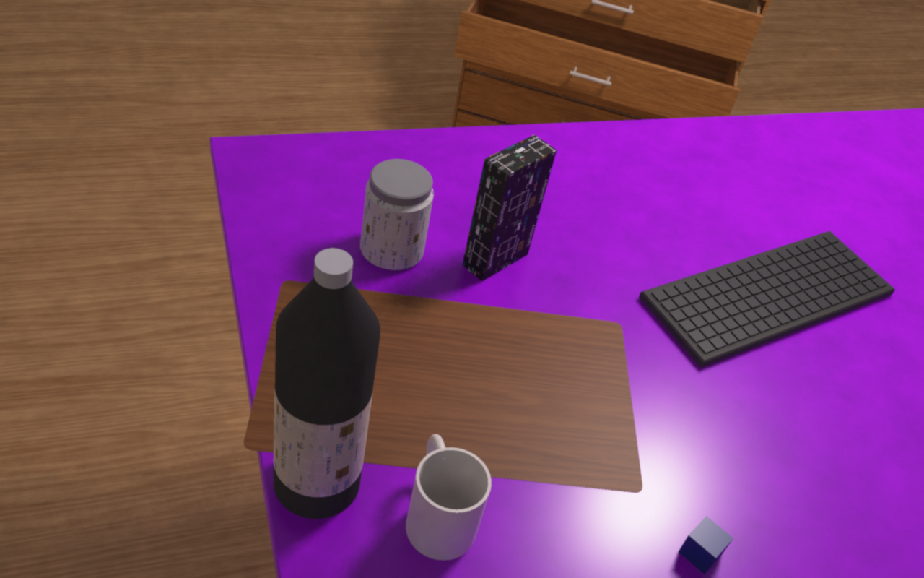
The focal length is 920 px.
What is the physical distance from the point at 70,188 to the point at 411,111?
3.594 ft

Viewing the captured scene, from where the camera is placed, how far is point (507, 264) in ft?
3.978

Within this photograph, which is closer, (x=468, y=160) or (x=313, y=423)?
(x=313, y=423)

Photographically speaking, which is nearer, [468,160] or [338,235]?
[338,235]

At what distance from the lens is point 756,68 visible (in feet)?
11.940

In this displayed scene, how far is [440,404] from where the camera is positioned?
1.039 meters

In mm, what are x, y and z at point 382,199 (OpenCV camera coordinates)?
(-95, -106, 1103)

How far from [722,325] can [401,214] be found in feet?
1.415

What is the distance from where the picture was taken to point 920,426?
1128mm

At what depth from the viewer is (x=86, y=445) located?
199.4cm

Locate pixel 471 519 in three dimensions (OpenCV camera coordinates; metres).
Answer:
(0.009, 0.215, 0.862)

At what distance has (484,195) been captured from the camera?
1114 millimetres

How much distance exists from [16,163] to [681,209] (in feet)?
6.595

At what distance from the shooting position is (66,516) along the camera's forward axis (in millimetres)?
1871

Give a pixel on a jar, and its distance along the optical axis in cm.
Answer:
(396, 214), 110.7 cm

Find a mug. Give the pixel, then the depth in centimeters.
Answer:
[450, 490], 93.9 centimeters

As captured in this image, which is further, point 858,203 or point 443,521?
point 858,203

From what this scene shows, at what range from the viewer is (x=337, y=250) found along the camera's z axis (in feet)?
2.419

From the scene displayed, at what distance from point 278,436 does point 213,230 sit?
1771 millimetres
